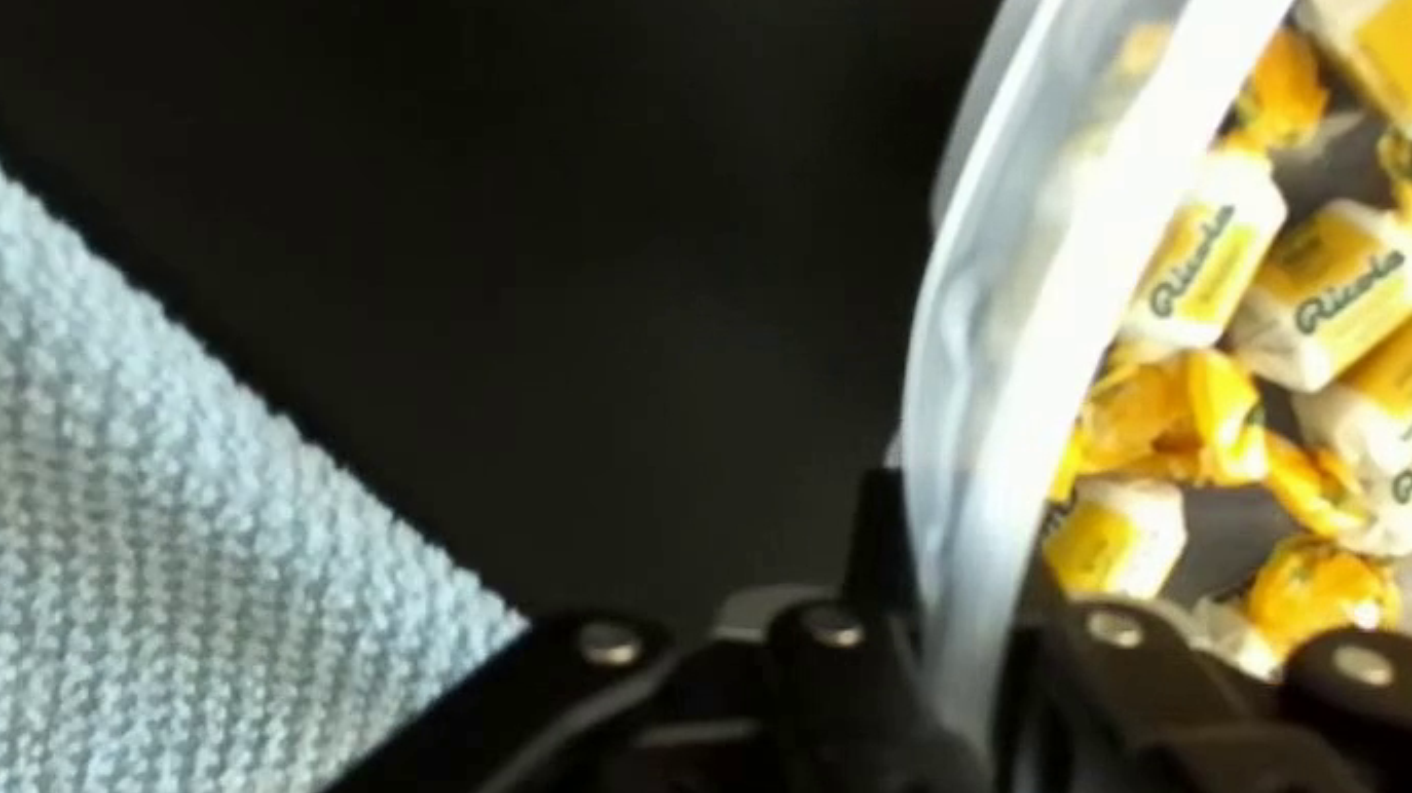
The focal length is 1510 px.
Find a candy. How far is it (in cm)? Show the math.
Pixel: (1336, 292)
Edge pixels: (1249, 373), (1399, 224)
Apparent size = √((1399 - 1249)² + (373 - 224)²) = 211 px
Physical size ≈ 2.4 cm
Depth = focal length × physical size / apparent size = 1510 × 2.4 / 211 = 17.2 cm
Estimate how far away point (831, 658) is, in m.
0.12
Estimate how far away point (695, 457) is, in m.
0.20
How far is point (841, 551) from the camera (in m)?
0.15
